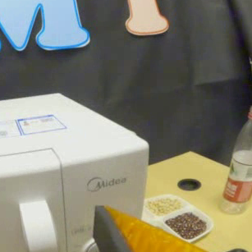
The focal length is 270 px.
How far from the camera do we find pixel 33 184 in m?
0.18

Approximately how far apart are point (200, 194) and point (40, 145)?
460 millimetres

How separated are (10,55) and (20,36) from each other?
5.7cm

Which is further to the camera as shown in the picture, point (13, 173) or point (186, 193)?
point (186, 193)

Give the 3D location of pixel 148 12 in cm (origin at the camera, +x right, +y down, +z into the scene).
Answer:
(9.2, -38.7, 74.5)

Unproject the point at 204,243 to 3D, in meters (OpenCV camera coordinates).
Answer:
(0.158, 0.230, 0.410)

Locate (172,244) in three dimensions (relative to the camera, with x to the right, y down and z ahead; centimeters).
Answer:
(2.7, 6.3, 11.3)

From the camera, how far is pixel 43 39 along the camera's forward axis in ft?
1.91

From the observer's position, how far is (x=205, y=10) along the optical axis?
83.5 centimetres

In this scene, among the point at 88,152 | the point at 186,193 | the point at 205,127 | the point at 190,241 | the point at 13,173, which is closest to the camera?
the point at 13,173

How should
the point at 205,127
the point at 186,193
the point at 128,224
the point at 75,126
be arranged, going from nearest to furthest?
the point at 128,224
the point at 75,126
the point at 186,193
the point at 205,127

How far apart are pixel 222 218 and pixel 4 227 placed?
43.2 centimetres

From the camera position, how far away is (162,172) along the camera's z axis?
0.67 metres

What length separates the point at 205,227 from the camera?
441 mm

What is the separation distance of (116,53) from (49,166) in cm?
59.1

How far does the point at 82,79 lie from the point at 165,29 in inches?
13.58

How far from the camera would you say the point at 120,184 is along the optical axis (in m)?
0.22

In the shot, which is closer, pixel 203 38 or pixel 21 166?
pixel 21 166

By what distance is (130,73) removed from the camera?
75.5 centimetres

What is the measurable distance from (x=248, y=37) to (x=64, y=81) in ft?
2.13

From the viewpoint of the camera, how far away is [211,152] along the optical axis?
949 mm

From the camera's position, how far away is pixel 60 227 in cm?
20.7

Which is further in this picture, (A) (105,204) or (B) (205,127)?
(B) (205,127)
